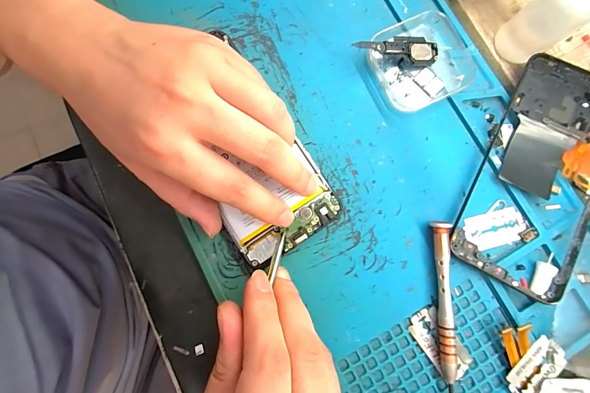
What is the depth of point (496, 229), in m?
0.206
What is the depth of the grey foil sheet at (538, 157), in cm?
21.4
